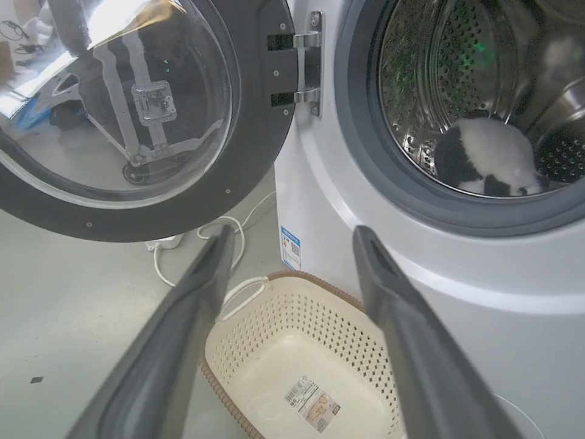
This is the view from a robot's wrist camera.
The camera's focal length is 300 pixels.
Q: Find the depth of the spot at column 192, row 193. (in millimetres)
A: The depth is 447 millimetres.
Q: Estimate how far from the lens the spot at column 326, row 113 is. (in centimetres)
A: Close to 45.8 centimetres.
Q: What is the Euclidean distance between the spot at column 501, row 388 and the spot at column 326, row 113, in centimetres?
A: About 43.8 centimetres.
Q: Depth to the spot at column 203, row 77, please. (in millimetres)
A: I'd estimate 325 millimetres.
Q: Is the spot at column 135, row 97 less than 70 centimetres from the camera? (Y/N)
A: Y
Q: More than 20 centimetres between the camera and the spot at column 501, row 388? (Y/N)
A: Y
